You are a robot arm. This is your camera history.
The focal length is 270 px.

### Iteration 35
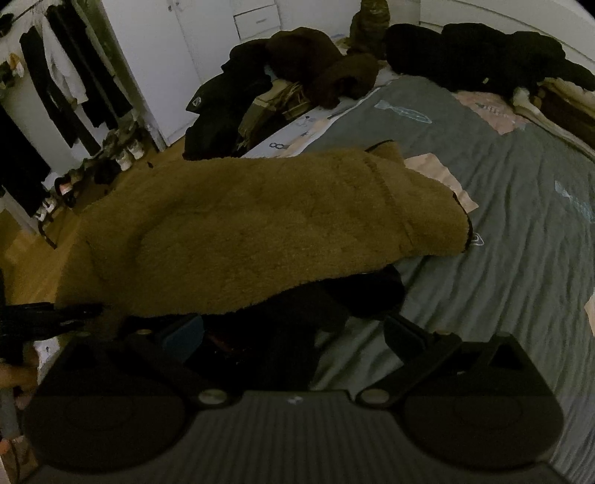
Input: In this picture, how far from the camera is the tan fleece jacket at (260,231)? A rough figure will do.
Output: 26 cm

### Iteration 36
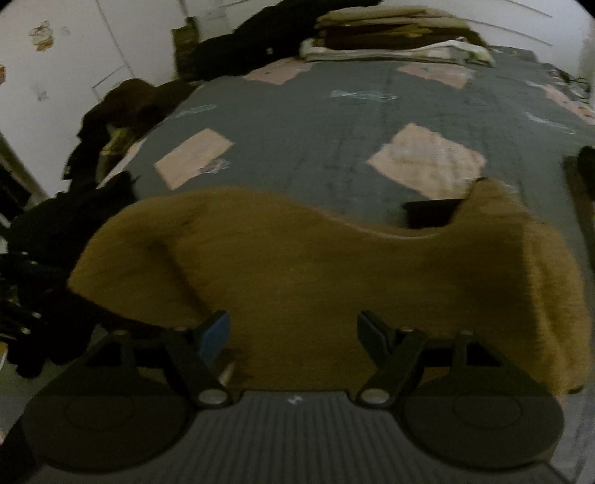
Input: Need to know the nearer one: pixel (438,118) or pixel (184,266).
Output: pixel (184,266)
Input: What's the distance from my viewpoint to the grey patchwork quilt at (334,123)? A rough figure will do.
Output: 55 cm
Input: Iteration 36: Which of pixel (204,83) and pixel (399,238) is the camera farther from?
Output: pixel (204,83)
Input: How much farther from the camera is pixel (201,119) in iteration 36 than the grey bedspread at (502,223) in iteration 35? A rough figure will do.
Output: 33 cm
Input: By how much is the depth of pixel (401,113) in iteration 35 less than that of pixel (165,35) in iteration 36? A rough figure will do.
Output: 68 cm
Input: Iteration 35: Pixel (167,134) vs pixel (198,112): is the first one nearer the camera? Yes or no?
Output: no
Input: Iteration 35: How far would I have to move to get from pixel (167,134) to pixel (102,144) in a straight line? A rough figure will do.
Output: 49 cm
